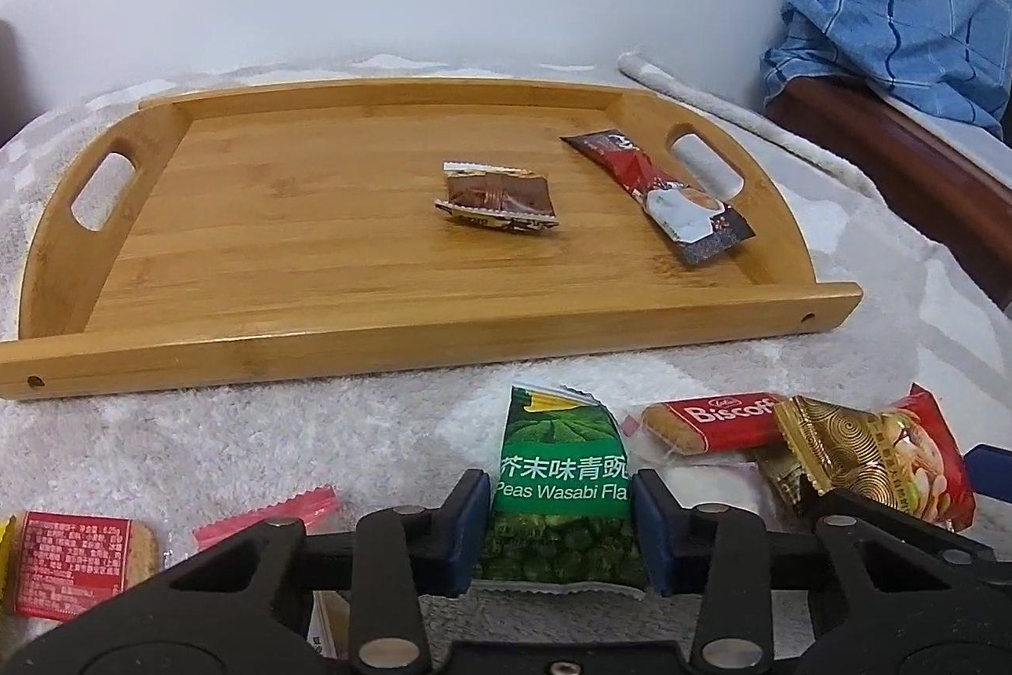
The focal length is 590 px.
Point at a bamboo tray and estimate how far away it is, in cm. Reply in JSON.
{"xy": [216, 349], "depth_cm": 16.8}
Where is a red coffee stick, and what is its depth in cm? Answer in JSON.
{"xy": [663, 200], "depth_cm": 28.2}
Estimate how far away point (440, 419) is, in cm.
19.6
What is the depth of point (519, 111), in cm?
38.3
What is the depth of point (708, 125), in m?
0.34
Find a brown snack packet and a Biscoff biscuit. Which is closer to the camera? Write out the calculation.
Brown snack packet: at (500, 204), depth ≈ 25.3 cm
Biscoff biscuit: at (706, 420), depth ≈ 19.6 cm
Comparison: 19.6 < 25.3
Answer: Biscoff biscuit
